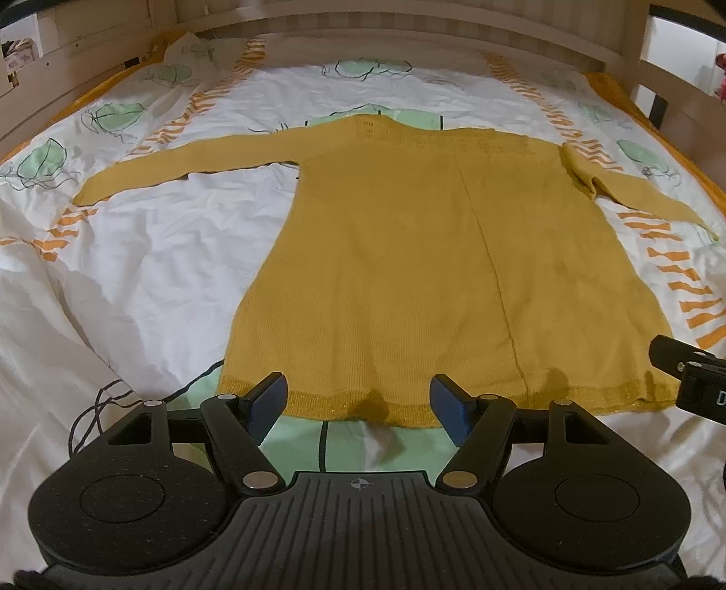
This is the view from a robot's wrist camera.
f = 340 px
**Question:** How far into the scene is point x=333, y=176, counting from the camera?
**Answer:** about 39.0 cm

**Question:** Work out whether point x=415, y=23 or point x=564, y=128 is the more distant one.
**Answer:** point x=415, y=23

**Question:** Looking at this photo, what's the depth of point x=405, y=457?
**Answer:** about 18.7 cm

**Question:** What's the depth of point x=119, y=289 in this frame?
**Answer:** about 27.3 cm

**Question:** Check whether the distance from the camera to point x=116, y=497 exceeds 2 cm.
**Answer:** yes

